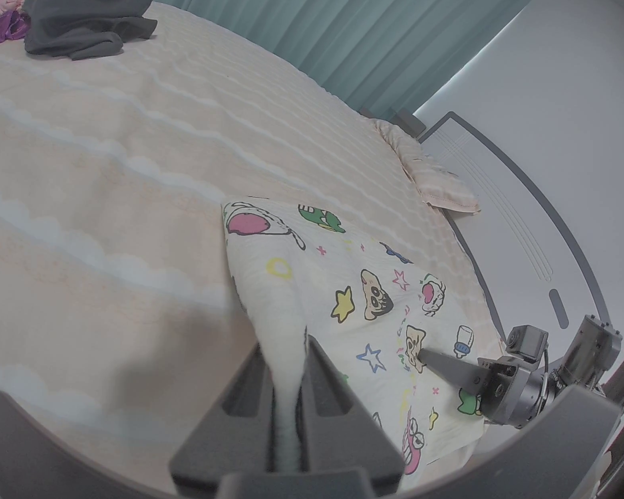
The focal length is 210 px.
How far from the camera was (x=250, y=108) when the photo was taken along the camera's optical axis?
0.866ft

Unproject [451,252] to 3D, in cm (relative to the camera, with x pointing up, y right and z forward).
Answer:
(-1.8, 45.2, 61.4)

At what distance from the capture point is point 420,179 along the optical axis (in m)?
0.76

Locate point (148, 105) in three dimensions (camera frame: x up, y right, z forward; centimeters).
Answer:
(14.5, -16.2, 13.9)

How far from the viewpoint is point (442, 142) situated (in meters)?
1.09

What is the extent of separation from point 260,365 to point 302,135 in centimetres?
34.9

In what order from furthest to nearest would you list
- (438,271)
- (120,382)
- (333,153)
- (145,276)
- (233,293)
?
(438,271)
(333,153)
(233,293)
(145,276)
(120,382)

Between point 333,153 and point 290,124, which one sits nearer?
point 290,124

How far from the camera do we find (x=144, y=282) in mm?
90

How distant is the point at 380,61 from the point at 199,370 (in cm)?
169.7

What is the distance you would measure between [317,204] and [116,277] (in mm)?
205

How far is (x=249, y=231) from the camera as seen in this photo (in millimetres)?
108

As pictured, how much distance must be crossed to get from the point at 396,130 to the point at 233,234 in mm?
1202

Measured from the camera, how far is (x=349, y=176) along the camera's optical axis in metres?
0.35

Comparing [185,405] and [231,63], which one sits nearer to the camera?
[185,405]

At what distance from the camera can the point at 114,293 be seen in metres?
0.08

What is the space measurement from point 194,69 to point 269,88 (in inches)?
7.50

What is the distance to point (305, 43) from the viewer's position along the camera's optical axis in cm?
90.3

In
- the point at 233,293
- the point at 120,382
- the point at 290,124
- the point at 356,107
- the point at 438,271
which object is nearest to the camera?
the point at 120,382

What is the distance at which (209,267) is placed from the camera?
0.397 ft

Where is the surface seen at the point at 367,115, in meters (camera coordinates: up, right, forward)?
(1.021, 0.458, 1.394)

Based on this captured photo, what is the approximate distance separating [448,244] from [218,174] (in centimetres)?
72.3
